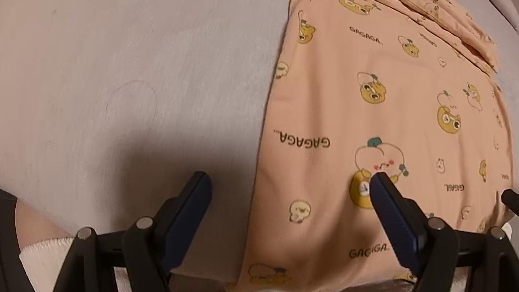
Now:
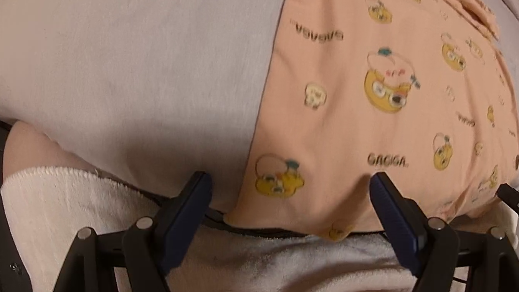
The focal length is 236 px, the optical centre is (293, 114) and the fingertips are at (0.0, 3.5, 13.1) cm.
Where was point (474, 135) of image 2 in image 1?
[462, 198]
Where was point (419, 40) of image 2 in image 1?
[413, 111]
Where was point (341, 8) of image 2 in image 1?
[330, 96]
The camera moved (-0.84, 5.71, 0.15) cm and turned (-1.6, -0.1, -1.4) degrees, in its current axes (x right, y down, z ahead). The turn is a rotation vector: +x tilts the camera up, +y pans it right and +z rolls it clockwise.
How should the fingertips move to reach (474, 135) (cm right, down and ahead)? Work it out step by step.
Match in image 1: (462, 198)
Lens distortion: too large to triangulate
Depth by eye ~ 16.0 cm
Right of the camera ~ 15.7 cm
Down from the camera ~ 1.8 cm
Offset = (right, down, depth) - fingertips = (15.7, 1.8, 16.0) - (0.0, 3.5, 13.1) = (15.7, -1.7, 2.9) cm
Would closing now pinch that exact spot? no
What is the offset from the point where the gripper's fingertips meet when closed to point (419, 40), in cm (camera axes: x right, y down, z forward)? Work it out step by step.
Match in image 1: (413, 111)
Lens distortion: too large to triangulate
Depth by eye ~ 16.9 cm
Right of the camera ~ 10.4 cm
Down from the camera ~ -6.1 cm
Offset = (right, down, depth) - fingertips = (10.4, -6.1, 16.9) - (0.0, 3.5, 13.1) = (10.4, -9.6, 3.8) cm
Would closing now pinch that exact spot? no
